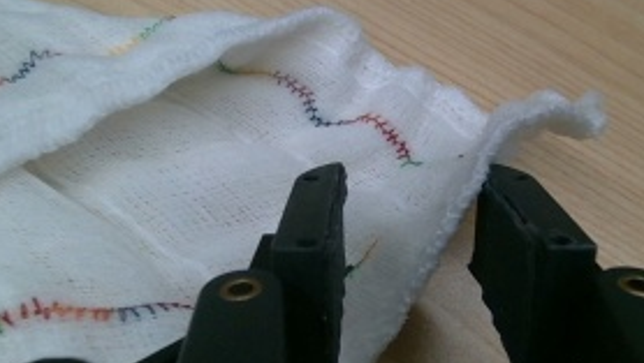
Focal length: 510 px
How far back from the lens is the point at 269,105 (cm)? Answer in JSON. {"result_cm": 14}
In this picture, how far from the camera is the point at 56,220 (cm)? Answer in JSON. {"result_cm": 10}
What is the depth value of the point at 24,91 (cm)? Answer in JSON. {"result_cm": 12}
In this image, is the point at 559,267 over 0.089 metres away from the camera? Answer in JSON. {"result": false}
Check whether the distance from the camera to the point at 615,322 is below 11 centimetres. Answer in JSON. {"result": true}
